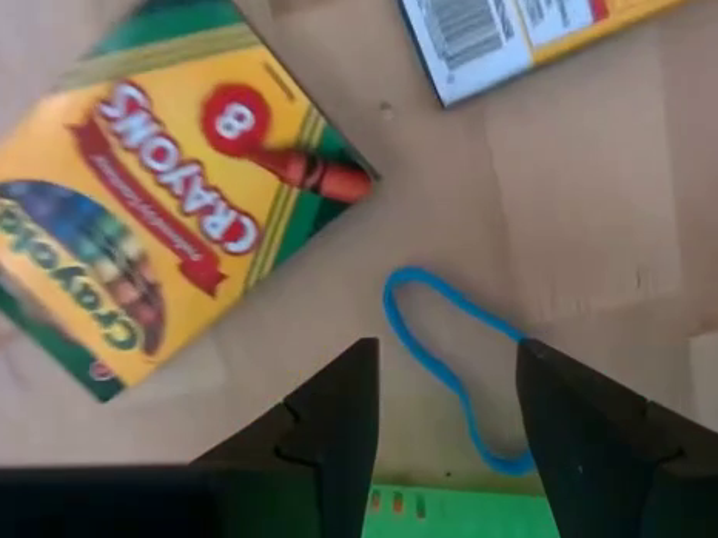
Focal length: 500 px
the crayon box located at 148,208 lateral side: left
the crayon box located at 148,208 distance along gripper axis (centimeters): 3.3
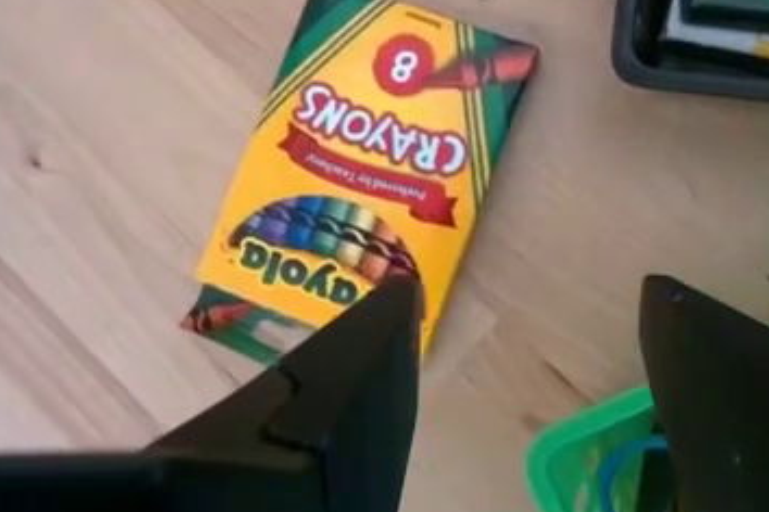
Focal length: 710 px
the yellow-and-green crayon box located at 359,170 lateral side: left
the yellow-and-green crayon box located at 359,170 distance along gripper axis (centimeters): 9.3
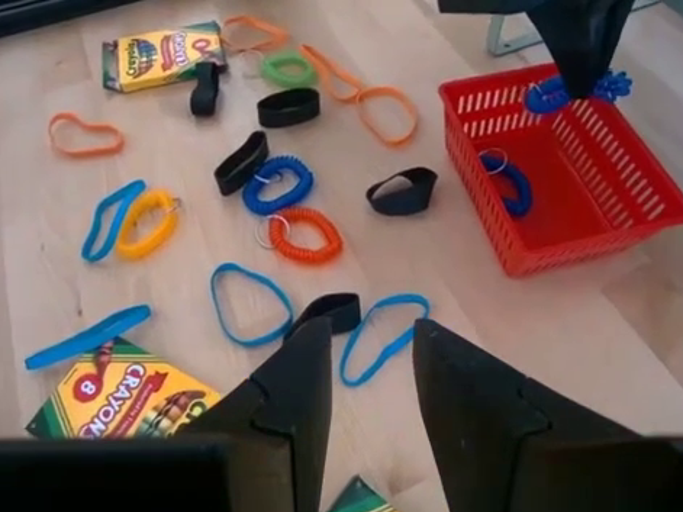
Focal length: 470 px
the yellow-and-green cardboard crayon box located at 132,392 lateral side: left
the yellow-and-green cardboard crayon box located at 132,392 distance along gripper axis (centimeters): 13.9
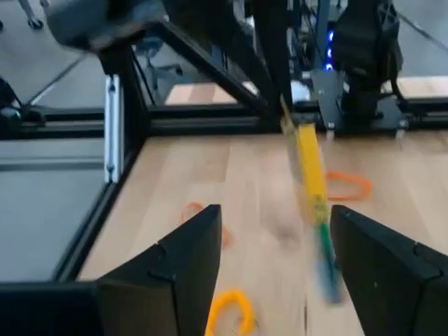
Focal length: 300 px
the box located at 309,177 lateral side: right
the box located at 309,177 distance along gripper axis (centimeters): 5.3
